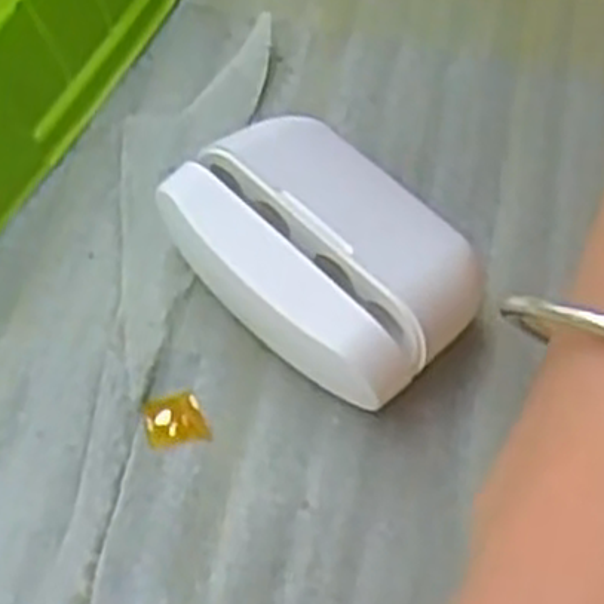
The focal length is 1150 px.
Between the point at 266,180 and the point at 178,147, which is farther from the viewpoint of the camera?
the point at 178,147

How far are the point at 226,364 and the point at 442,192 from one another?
66 millimetres

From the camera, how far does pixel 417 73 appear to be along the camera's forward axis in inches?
10.98

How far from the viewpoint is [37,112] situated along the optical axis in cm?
26.0

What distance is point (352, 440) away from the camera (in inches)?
8.96

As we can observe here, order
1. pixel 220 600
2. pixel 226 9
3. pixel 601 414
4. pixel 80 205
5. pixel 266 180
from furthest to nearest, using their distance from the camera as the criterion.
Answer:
pixel 226 9, pixel 80 205, pixel 266 180, pixel 220 600, pixel 601 414

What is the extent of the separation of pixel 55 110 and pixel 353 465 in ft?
0.35

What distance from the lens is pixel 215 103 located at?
0.891 ft

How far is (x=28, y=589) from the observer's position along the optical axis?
0.21 meters

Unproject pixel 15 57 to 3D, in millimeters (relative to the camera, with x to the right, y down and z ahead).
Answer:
(-63, -54, 253)

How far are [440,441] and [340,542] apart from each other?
0.03 m

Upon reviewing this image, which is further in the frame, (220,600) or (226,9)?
(226,9)

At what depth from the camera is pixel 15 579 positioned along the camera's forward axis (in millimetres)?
210

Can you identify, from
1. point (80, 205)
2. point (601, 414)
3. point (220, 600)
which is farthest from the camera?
point (80, 205)

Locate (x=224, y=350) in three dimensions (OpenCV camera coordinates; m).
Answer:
(-0.016, 0.010, 0.237)

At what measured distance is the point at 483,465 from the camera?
226mm

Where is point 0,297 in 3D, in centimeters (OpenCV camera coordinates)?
(-6.3, -0.1, 24.0)

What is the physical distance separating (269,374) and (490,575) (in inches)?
2.89

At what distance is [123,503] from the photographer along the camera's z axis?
0.22 m

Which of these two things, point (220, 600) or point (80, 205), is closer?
point (220, 600)

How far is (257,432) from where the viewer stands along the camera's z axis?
228 millimetres

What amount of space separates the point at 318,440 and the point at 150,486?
33 mm
